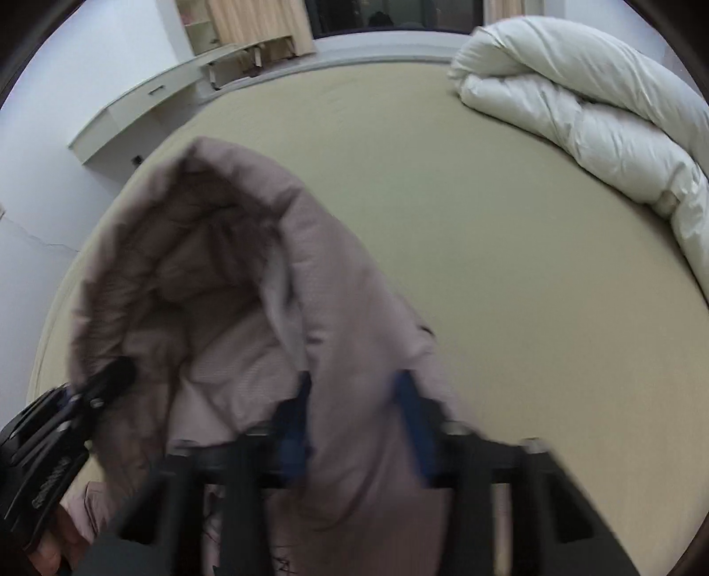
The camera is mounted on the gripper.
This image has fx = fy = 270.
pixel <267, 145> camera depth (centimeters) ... 37
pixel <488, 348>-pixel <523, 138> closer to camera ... pixel <488, 348>
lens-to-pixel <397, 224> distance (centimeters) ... 23
